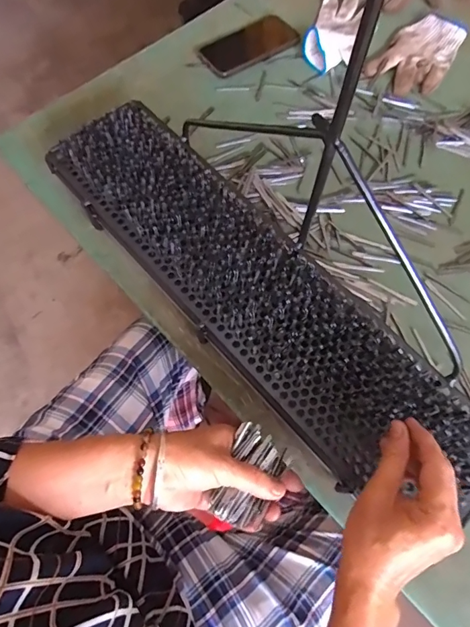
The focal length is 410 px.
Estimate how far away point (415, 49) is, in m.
0.653
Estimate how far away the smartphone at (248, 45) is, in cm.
65.8
